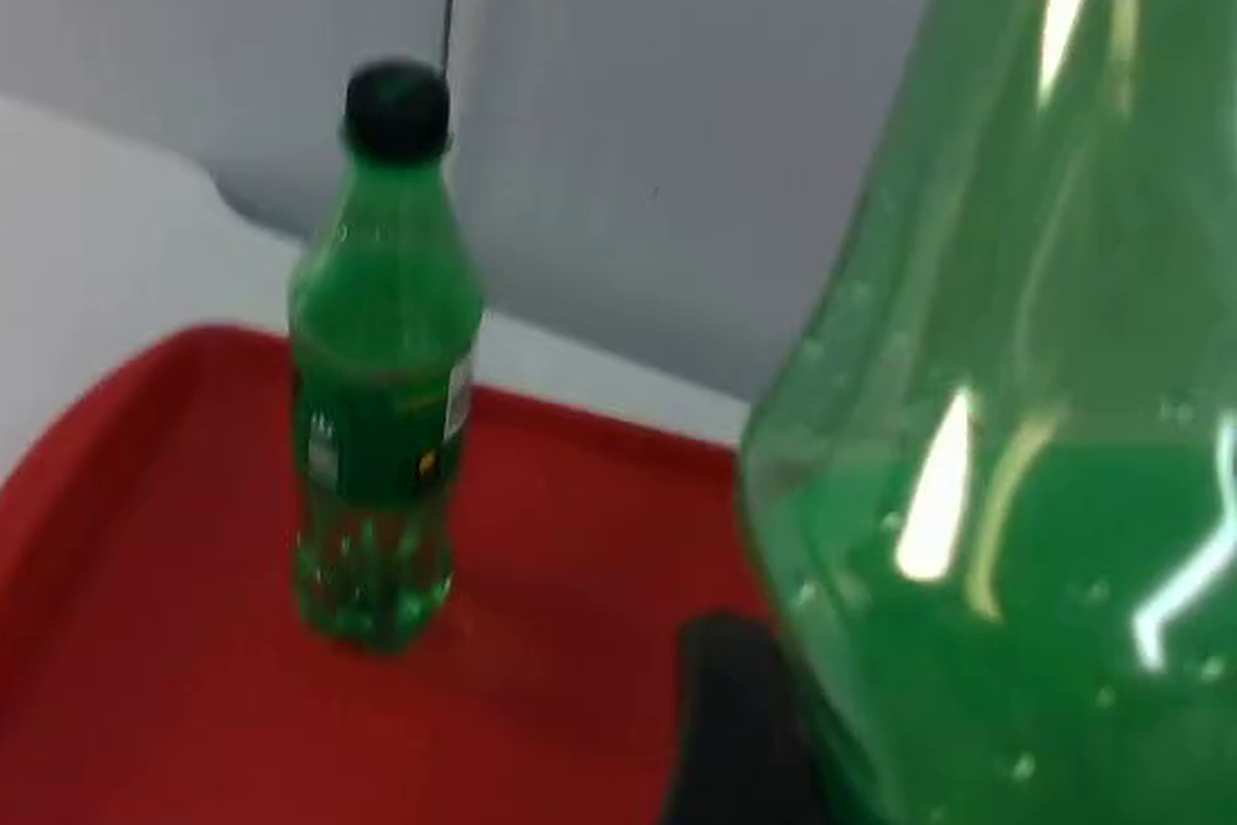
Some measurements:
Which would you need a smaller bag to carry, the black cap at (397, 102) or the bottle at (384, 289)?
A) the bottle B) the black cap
B)
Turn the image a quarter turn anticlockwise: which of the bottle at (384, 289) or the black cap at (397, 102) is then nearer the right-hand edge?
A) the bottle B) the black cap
A)
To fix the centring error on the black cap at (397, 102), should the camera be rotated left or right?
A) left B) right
A)
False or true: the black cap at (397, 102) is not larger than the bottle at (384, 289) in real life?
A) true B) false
A)
